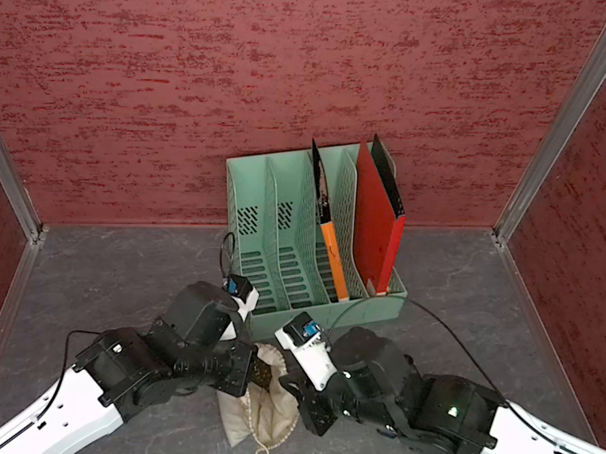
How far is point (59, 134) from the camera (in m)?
1.07
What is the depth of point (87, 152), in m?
1.10
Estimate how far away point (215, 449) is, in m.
0.89
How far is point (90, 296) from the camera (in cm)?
109.9
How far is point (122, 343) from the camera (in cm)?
49.4
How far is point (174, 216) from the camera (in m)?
1.25
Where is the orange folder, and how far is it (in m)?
(319, 171), 0.907 m
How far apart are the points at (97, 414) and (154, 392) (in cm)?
5.9
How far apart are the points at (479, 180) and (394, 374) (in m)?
0.83
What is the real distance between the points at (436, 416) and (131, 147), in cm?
85.1
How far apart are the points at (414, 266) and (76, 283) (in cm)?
78.6
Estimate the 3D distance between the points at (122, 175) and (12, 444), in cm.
81.5
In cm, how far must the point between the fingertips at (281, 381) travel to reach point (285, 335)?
12.1
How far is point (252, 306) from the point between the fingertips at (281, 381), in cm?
13.1
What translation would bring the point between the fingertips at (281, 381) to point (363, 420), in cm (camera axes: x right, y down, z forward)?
8.6, 1.5, -13.9
